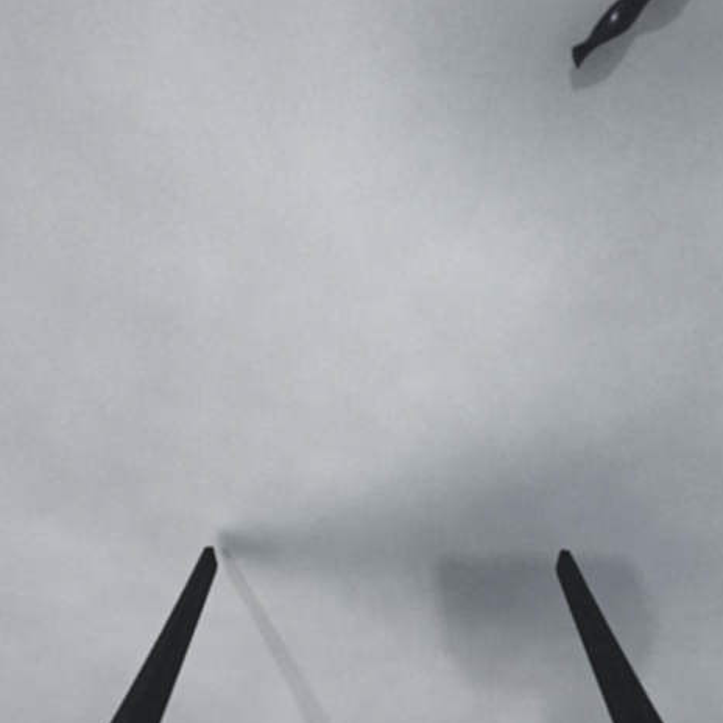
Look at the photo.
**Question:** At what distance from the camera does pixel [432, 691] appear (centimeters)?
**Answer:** 14.9 centimeters

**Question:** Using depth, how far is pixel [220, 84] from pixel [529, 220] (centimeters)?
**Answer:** 5.9 centimeters

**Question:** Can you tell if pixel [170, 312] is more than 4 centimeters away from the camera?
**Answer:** yep

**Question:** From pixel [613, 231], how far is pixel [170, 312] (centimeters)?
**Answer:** 8.9 centimeters

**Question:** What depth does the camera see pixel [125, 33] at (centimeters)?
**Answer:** 7.5 centimeters

